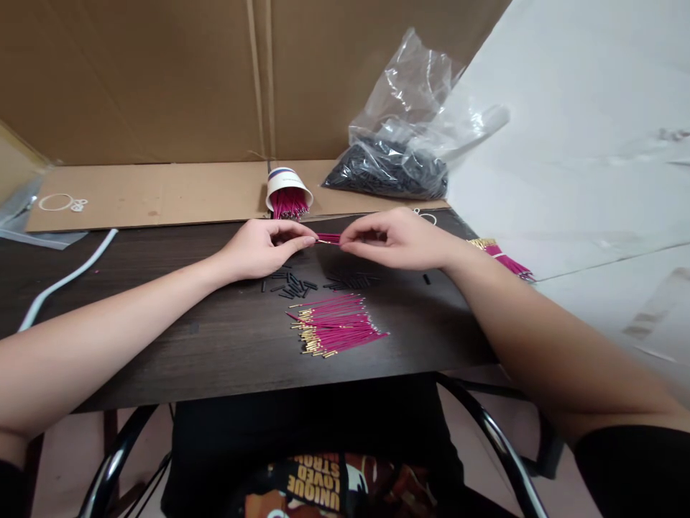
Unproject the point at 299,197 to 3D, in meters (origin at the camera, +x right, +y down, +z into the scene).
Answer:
(-0.078, -0.137, 0.380)

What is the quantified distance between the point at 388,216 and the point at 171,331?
309mm

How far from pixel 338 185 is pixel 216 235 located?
25.0 cm

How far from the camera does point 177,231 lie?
321 mm

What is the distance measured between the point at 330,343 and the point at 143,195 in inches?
16.81

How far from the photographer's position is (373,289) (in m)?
0.334

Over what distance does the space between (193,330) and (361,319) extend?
0.206m

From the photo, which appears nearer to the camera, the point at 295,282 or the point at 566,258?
the point at 295,282

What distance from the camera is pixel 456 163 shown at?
1.470 ft

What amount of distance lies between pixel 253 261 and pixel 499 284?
0.858 feet

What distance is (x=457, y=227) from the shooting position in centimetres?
48.4

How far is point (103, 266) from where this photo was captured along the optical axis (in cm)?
26.2

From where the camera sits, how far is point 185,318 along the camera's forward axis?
0.811 ft

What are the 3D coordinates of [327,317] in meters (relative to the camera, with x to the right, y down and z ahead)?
(-0.023, 0.098, 0.291)

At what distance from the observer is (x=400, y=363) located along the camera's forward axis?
0.929ft

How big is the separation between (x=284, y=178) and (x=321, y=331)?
0.297 meters

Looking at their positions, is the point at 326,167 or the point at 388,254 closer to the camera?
the point at 388,254

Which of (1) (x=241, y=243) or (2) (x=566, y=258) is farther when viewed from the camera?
(2) (x=566, y=258)

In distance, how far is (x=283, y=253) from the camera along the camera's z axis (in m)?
0.277

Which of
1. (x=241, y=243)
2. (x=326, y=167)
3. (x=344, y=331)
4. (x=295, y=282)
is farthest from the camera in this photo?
(x=326, y=167)

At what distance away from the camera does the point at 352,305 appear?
0.312 m

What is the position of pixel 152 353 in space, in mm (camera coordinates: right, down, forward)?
(-215, 140, 219)

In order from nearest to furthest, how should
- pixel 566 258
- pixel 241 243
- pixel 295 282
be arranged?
pixel 241 243, pixel 295 282, pixel 566 258
